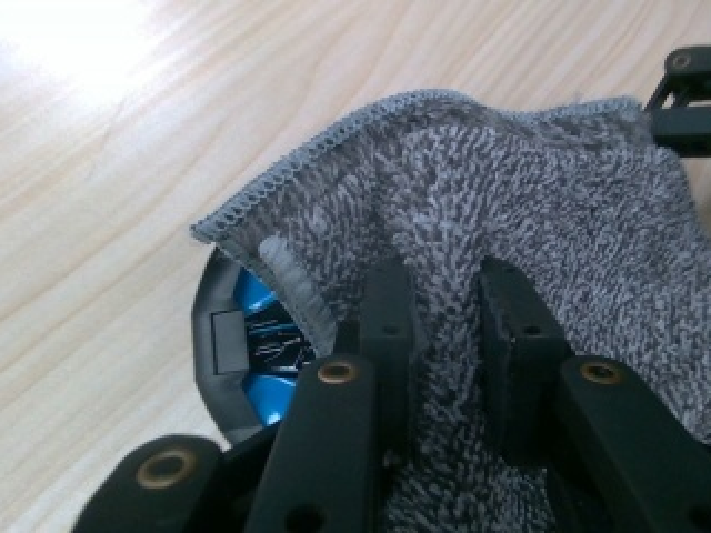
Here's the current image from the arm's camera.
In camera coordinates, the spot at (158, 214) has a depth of 19 centimeters.
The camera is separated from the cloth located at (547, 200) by 13 centimeters.
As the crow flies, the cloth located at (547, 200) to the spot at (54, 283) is 16 centimeters.
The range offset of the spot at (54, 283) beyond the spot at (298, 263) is 7 centimeters.
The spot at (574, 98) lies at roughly 21 centimeters from the camera.
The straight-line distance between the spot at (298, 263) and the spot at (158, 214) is 10 centimeters.
